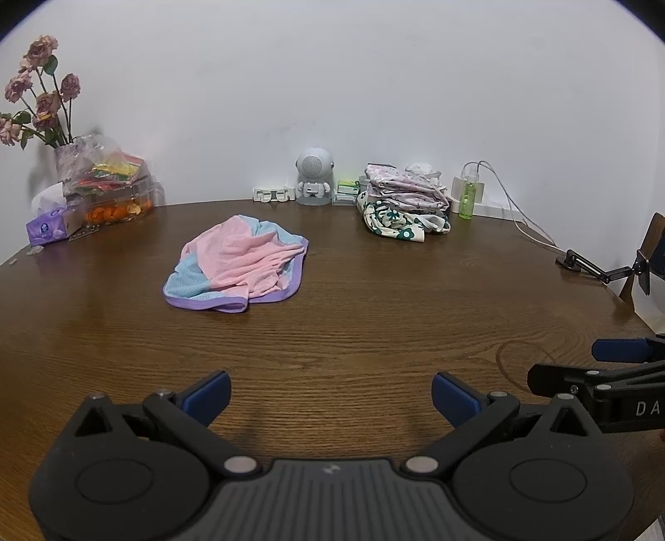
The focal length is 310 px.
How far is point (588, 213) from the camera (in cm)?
71.8
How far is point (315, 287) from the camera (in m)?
0.382
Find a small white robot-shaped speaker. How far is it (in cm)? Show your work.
Location: (315, 164)
Endpoints: (298, 176), (331, 176)
Apparent span = 331 − 298 = 33 px
True span ≈ 7.5 cm
Distance = focal length × true span ÷ apparent span = 310 × 7.5 ÷ 33 = 70.5 cm
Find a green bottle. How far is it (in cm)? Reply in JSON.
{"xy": [467, 199], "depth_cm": 65.2}
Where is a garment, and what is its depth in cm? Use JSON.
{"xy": [245, 260], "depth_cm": 38.7}
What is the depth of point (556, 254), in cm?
52.9
